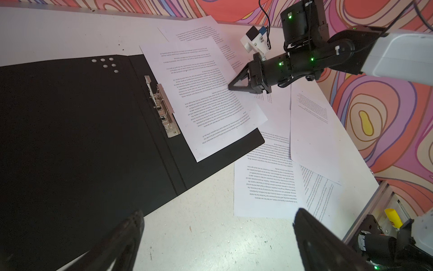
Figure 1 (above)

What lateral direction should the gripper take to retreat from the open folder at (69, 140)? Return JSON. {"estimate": "right"}
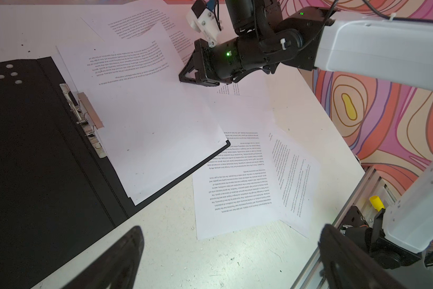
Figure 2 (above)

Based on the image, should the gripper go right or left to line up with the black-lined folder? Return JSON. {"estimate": "left"}
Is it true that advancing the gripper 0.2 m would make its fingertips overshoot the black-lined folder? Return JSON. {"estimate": true}
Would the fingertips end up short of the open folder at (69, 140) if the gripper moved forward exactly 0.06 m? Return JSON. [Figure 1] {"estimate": true}
